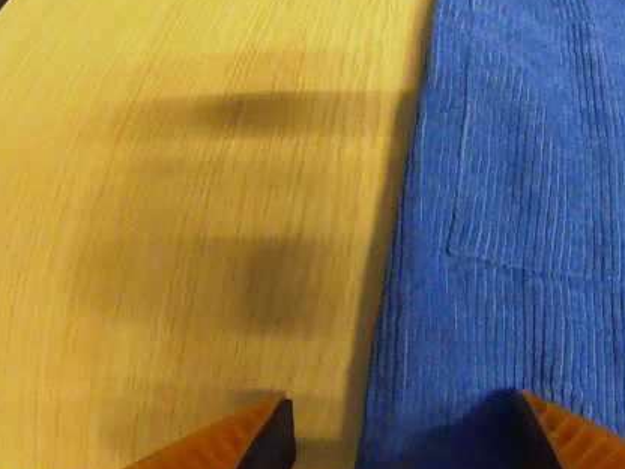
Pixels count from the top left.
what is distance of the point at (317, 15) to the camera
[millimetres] ~204 mm
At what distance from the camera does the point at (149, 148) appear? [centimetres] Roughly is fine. ~20 cm
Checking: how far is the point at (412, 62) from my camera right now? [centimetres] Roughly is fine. ~18 cm
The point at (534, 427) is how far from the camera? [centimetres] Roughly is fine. ~10 cm
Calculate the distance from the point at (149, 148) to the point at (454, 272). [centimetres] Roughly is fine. ~14 cm
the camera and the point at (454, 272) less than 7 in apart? yes
